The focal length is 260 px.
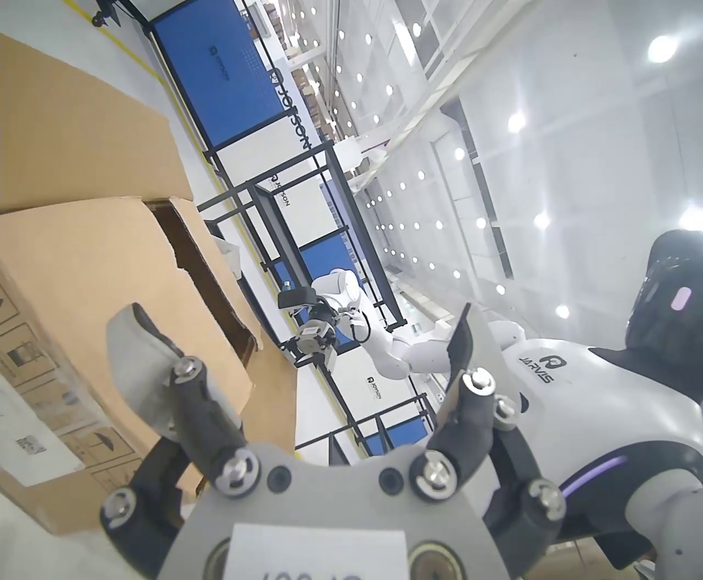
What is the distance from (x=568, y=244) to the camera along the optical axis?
421.1 cm

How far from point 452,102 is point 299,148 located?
4.33 meters

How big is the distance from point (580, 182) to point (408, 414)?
424.1cm

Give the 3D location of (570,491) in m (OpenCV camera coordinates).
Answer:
(0.295, 0.247, 0.300)

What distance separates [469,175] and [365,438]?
5.42 metres

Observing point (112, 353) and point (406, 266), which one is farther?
point (406, 266)

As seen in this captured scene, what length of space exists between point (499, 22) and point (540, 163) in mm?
2174

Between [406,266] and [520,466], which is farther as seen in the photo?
[406,266]

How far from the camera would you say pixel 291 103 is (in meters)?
2.67

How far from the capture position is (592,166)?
3455 millimetres

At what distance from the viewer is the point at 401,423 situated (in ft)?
11.42

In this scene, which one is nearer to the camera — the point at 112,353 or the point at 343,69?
the point at 112,353

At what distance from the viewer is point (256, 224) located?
3148mm

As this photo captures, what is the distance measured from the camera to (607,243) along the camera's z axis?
3.66 m

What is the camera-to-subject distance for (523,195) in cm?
458.4

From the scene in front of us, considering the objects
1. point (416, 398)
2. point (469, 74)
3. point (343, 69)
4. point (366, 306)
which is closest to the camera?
point (366, 306)

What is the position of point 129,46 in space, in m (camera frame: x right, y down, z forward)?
(-1.799, -2.162, 2.049)

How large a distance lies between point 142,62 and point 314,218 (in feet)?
7.04

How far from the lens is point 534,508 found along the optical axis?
0.193ft

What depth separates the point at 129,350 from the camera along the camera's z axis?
0.08 metres

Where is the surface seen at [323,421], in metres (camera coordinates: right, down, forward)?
(-0.132, 1.359, 2.802)

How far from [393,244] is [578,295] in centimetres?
425.6

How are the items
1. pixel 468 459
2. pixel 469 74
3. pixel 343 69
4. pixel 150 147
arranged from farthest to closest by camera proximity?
1. pixel 343 69
2. pixel 469 74
3. pixel 150 147
4. pixel 468 459
